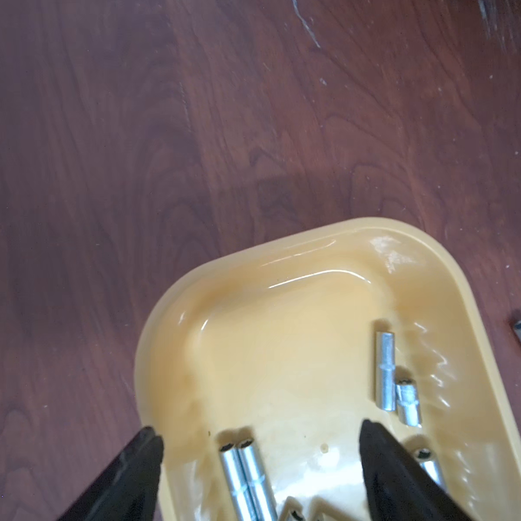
Would it be wrong to say the gripper is to the right of the long slim socket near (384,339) in the wrist camera image?
Answer: yes
Someone facing the camera is told to glance toward the long slim socket. With 12 o'clock straight ahead, should they glance nearer 3 o'clock or 9 o'clock?
Answer: 9 o'clock
